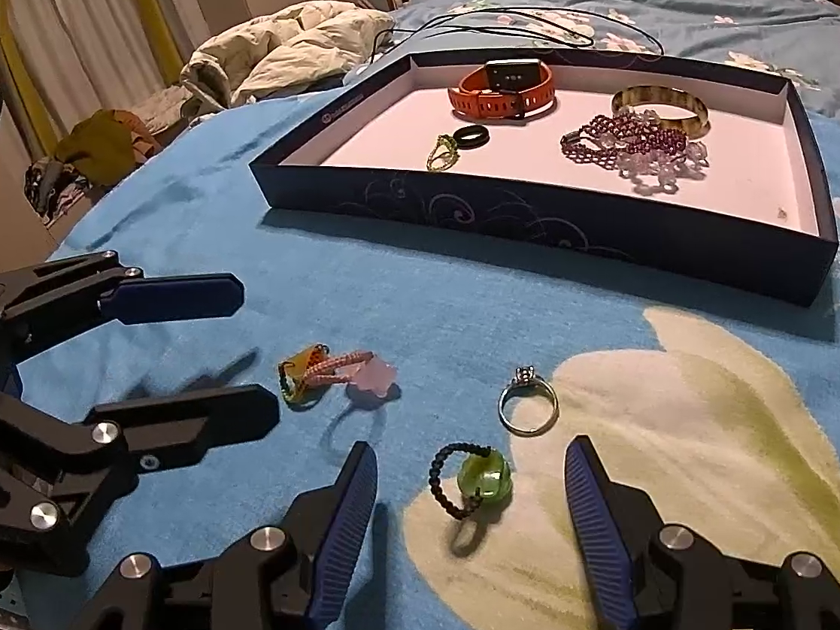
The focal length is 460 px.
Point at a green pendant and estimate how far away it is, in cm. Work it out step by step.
Location: (487, 474)
Endpoints: (458, 486), (510, 471)
Span in pixels = sqrt((510 - 458)**2 + (486 - 471)**2) = 54 px
Physical span ~ 1.5 cm
Depth = focal length * physical span / span in pixels = 460 * 1.5 / 54 = 12.8 cm
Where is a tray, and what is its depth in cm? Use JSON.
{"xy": [755, 225], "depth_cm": 13.2}
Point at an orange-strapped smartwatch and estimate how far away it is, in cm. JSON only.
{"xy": [495, 100], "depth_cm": 26.4}
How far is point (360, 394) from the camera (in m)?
0.159
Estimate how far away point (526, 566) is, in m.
0.111
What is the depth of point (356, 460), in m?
0.110
